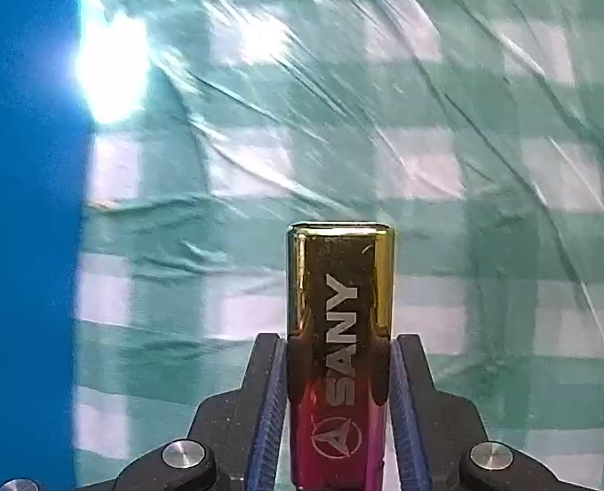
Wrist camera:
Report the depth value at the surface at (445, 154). 21.1 cm
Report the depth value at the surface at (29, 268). 19.4 cm
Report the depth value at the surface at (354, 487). 11.7 cm
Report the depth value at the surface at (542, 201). 20.2 cm
